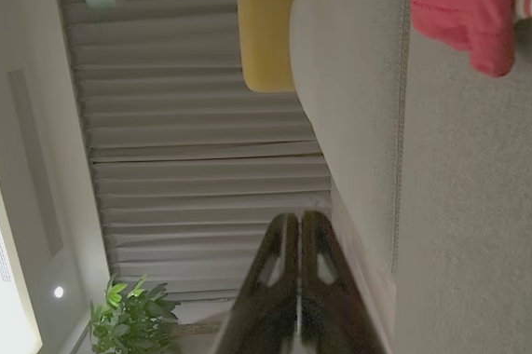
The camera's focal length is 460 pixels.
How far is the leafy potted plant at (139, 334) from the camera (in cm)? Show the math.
True span ≈ 60.4 cm
Edge pixels: (90, 339), (172, 331)
Apparent span = √((172 − 90)² + (339 − 331)²) = 82 px
Depth = focal length × true span ÷ apparent span = 460 × 60.4 ÷ 82 = 338.8 cm
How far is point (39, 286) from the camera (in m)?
3.521
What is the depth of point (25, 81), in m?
3.409
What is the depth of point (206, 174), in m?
3.941
